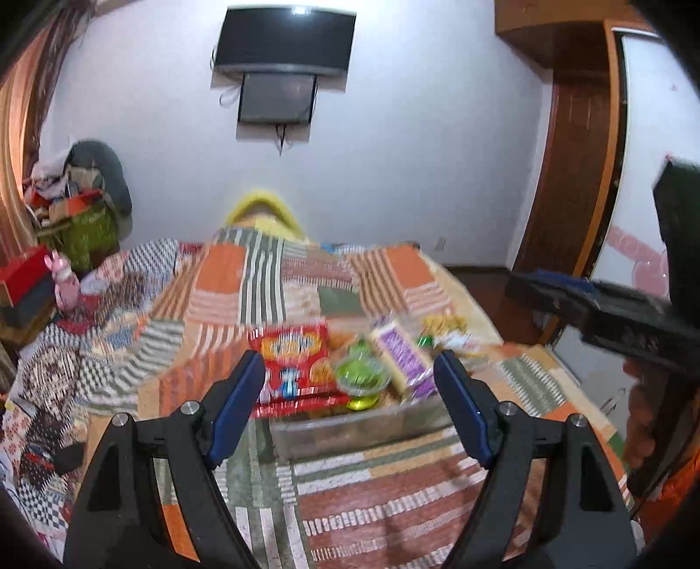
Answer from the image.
Check if the yellow packet located at (442, 325) is closer to camera than the spot at (454, 93). Return JSON.
Answer: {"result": true}
Where along the depth axis is the purple-and-cream cracker pack located at (400, 354), counting from the camera in centimeters? Return JSON.
Answer: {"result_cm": 27.2}
Depth of the red snack bag located at (290, 365) from the viewer in centimeters? Return JSON.
Answer: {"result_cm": 24.1}
